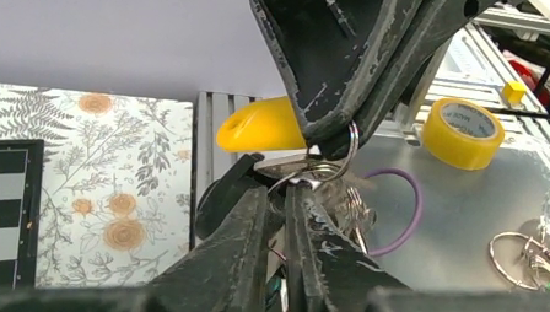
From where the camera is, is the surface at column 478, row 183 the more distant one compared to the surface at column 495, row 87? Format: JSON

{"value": false}

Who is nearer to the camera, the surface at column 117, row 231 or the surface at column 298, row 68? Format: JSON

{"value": "surface at column 298, row 68"}

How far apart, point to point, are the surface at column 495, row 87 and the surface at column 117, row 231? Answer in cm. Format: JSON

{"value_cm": 69.6}

